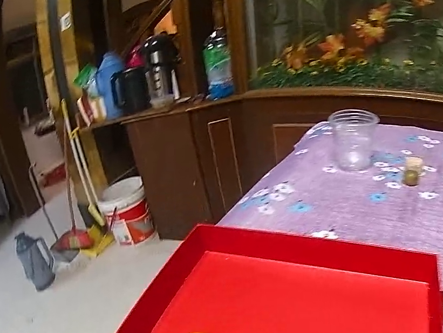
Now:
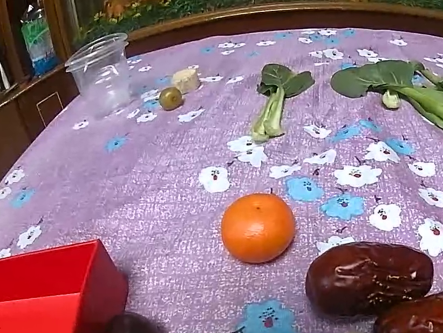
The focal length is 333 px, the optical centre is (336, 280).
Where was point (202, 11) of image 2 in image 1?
[373, 85]
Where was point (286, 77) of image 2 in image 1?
out of view
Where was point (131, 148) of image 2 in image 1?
[394, 205]
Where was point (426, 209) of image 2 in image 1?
out of view
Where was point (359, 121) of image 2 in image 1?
out of view
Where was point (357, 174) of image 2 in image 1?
out of view
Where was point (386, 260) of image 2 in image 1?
out of view
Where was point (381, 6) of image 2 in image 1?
out of view
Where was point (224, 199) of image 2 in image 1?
out of view
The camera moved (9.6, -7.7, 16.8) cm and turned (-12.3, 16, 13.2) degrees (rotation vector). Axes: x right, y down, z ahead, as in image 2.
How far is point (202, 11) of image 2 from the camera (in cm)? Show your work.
Same point in image 1: (373, 85)
Lens distortion: too large to triangulate
Depth by eye ≈ 78.6 cm
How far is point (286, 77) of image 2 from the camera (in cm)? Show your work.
Same point in image 1: out of view, so can't triangulate
Depth by eye ≈ 28.7 cm
